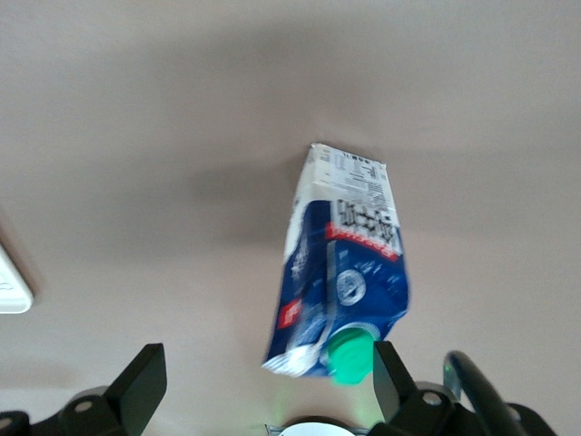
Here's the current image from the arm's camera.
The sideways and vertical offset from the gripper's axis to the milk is 4.4 cm to the right and 3.5 cm up.
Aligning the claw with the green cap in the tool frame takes 4.3 cm to the right and 1.9 cm down.
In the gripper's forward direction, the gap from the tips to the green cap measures 2.8 cm.
